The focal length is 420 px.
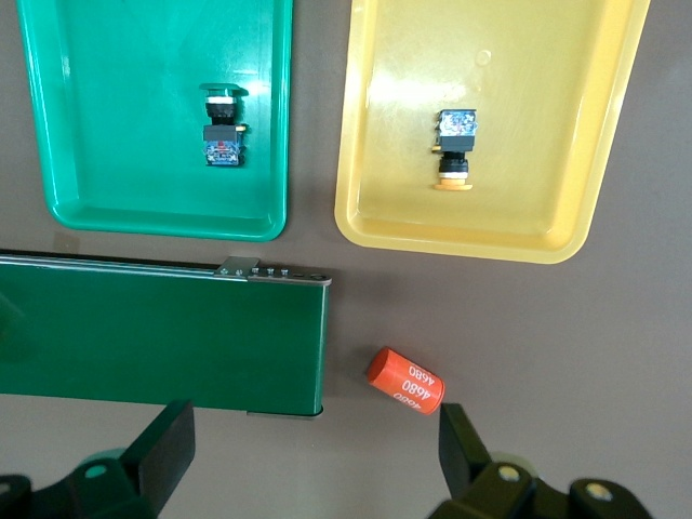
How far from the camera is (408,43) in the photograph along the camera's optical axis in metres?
0.407

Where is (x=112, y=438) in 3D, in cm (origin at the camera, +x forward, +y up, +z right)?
(54.8, -23.4, -31.2)

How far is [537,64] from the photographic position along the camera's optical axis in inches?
16.16

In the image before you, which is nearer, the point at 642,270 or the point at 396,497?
the point at 642,270

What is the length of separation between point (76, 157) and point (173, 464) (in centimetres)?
42.9

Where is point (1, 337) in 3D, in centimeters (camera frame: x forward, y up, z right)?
(43.1, -8.0, -36.0)

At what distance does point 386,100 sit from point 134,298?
32.4cm

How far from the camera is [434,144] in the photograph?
0.436 meters

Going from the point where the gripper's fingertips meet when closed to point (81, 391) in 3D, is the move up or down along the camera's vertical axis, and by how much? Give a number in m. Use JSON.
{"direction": "down", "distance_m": 0.081}

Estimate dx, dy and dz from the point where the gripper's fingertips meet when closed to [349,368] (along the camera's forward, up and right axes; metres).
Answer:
(0.350, -0.071, 0.012)

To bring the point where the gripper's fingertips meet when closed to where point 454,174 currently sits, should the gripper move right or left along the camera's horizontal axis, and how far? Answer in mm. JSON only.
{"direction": "right", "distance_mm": 117}

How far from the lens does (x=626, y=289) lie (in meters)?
0.478

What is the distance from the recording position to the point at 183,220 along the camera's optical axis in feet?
1.492

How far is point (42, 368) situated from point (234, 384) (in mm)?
204

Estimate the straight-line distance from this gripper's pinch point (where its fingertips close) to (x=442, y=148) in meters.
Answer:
0.318

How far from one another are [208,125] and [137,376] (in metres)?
0.272

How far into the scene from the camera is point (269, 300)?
41.8 centimetres

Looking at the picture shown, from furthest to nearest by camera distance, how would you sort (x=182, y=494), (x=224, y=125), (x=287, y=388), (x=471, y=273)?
(x=182, y=494)
(x=471, y=273)
(x=287, y=388)
(x=224, y=125)

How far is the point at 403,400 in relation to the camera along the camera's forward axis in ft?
1.578

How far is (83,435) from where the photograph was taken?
54.7 cm

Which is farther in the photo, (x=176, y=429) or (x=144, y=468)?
(x=176, y=429)

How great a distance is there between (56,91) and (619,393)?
723 millimetres

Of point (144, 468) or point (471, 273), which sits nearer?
point (144, 468)

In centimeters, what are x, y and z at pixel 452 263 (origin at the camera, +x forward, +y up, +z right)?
(47.2, -0.2, 11.7)

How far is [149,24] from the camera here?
40.7 cm

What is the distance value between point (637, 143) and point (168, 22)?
1.612 feet

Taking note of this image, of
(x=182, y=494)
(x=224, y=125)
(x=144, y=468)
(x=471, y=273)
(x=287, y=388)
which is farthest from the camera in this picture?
(x=182, y=494)
